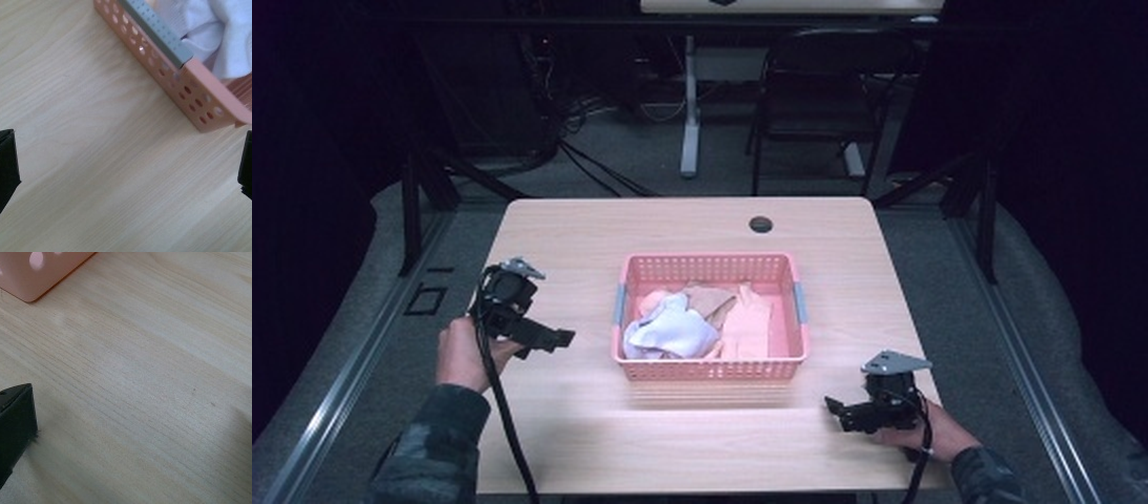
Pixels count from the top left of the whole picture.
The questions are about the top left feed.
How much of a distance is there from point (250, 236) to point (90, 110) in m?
0.196

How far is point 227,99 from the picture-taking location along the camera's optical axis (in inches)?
6.32

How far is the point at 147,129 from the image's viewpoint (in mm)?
237

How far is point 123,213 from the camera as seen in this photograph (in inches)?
8.46

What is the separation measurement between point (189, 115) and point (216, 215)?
0.101m

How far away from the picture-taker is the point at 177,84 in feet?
0.708

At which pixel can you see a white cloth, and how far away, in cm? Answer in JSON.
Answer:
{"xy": [241, 31], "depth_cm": 18.0}

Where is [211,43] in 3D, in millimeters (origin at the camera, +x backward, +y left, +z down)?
(-202, -73, -71)

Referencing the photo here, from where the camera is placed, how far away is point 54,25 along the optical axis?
0.252 m

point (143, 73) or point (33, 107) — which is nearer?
point (33, 107)

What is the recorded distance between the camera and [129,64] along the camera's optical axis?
0.826ft

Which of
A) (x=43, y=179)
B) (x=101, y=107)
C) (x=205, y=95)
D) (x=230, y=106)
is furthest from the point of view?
(x=101, y=107)

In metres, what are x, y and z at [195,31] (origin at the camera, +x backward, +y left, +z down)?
(-0.212, -0.063, -0.086)

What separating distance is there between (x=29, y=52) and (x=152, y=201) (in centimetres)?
20.4

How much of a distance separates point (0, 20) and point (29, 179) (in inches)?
7.17

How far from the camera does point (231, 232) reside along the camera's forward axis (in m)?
0.224

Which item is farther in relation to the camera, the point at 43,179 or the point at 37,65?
the point at 37,65

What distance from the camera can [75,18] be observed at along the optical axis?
0.846 feet
